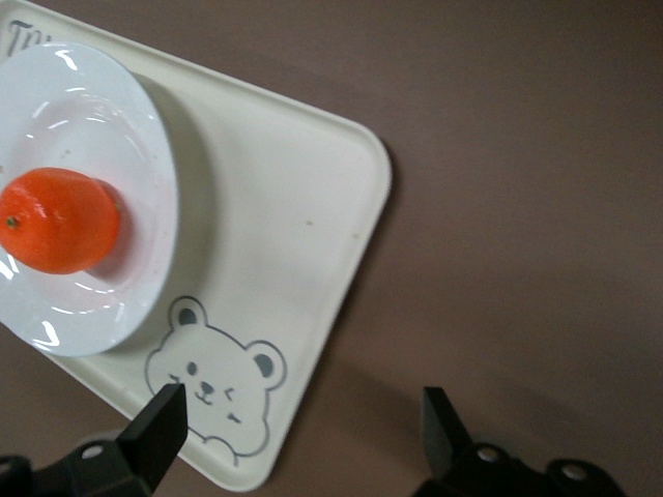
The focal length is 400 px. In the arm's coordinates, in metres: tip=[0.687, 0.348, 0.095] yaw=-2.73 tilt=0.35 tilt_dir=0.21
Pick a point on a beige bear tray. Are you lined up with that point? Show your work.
Beige bear tray: pixel (280, 227)
Where the gripper would land: (365, 338)
Error right in the image ≈ -0.056 m
Error up in the image ≈ 0.071 m
Image right, in the arm's axes = (cos(yaw), sin(yaw)) = (cos(-2.73), sin(-2.73)) = (-0.916, -0.400)
Image up, in the arm's axes = (-sin(yaw), cos(yaw)) = (0.400, -0.916)
Move = error right × image right + error up × image up = -0.056 × (-0.916, -0.400) + 0.071 × (0.400, -0.916) = (0.080, -0.043) m
New position = tip + move = (0.687, 0.348) + (0.080, -0.043) = (0.767, 0.305) m
Distance to move = √(0.080² + (-0.043)²) = 0.091 m
Lined up (within 0.02 m)? 0.091 ≥ 0.02, so no
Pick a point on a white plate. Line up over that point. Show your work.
White plate: pixel (71, 114)
Where the gripper would land: (365, 338)
Error right in the image ≈ -0.231 m
Error up in the image ≈ 0.162 m
Image right, in the arm's axes = (cos(yaw), sin(yaw)) = (cos(-2.73), sin(-2.73)) = (-0.916, -0.400)
Image up, in the arm's axes = (-sin(yaw), cos(yaw)) = (0.400, -0.916)
Move = error right × image right + error up × image up = -0.231 × (-0.916, -0.400) + 0.162 × (0.400, -0.916) = (0.276, -0.056) m
New position = tip + move = (0.687, 0.348) + (0.276, -0.056) = (0.963, 0.292) m
Distance to move = √(0.276² + (-0.056)²) = 0.282 m
Lined up to begin with (within 0.02 m)? 0.282 ≥ 0.02, so no
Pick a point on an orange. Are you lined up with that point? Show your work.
Orange: pixel (57, 218)
Where the gripper would land: (365, 338)
Error right in the image ≈ -0.190 m
Error up in the image ≈ 0.079 m
Image right, in the arm's axes = (cos(yaw), sin(yaw)) = (cos(-2.73), sin(-2.73)) = (-0.916, -0.400)
Image up, in the arm's axes = (-sin(yaw), cos(yaw)) = (0.400, -0.916)
Move = error right × image right + error up × image up = -0.190 × (-0.916, -0.400) + 0.079 × (0.400, -0.916) = (0.206, 0.004) m
New position = tip + move = (0.687, 0.348) + (0.206, 0.004) = (0.893, 0.352) m
Distance to move = √(0.206² + 0.004²) = 0.206 m
Lined up (within 0.02 m)? 0.206 ≥ 0.02, so no
